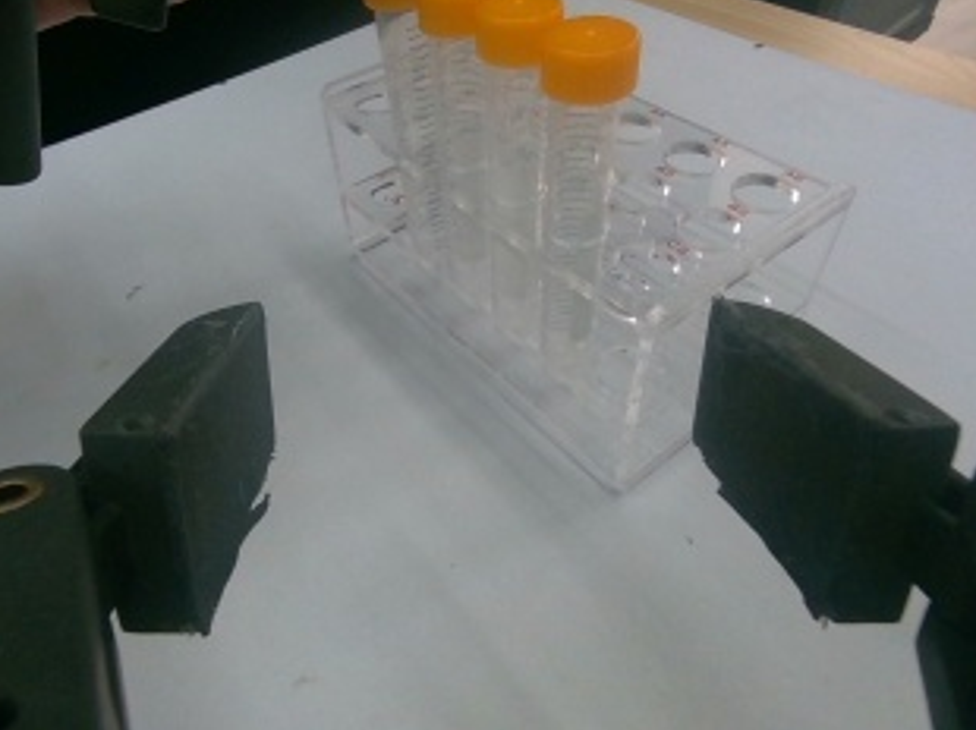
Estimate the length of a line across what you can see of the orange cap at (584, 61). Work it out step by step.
Physical span ≈ 1.9 cm
Edges: (543, 61), (637, 61)
Span in the image = 637 - 543 = 94 px
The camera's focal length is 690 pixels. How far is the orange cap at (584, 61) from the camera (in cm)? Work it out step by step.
Distance from the camera = focal length × physical span / span in the image = 690 × 1.9 / 94 = 13.9 cm
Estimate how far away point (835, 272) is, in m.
0.263
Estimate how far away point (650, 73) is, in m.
0.379
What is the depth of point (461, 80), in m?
0.181
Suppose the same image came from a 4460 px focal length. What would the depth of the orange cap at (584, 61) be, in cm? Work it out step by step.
Distance from the camera = focal length × physical span / span in the image = 4460 × 1.9 / 94 = 90.1 cm
